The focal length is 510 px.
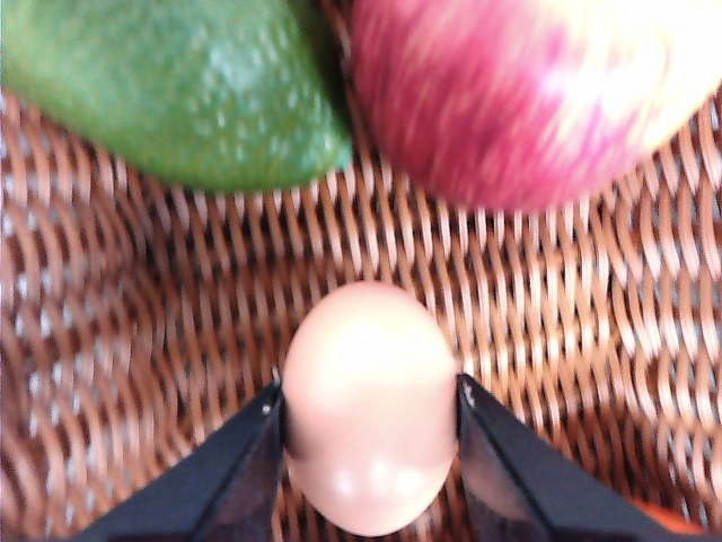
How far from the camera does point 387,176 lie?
0.144 meters

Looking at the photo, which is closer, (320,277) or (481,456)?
(481,456)

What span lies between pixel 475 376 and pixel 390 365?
0.052 meters

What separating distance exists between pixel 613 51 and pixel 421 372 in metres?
0.069

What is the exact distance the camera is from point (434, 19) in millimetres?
77

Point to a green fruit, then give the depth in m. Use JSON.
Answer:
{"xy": [170, 92], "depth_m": 0.091}

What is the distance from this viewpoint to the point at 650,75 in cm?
7.7

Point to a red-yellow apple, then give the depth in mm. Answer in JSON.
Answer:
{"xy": [530, 92], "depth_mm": 77}

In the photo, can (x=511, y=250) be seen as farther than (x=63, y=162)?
Yes

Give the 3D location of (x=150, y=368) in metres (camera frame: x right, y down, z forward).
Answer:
(-0.060, 0.026, 0.137)

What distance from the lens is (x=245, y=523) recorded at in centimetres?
8.9

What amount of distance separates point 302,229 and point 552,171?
7.7 centimetres

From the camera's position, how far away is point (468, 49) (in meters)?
0.076

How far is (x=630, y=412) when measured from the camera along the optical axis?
155 mm

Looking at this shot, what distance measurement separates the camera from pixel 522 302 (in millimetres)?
150

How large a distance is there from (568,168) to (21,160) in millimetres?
115

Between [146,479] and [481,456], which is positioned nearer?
[481,456]

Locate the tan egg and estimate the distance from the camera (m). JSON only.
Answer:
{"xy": [369, 408], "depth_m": 0.107}

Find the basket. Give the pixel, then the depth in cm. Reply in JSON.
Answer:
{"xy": [137, 374], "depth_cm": 13.3}

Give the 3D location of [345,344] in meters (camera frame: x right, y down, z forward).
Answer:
(-0.006, 0.016, 0.110)

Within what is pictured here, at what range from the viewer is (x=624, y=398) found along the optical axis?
154 millimetres
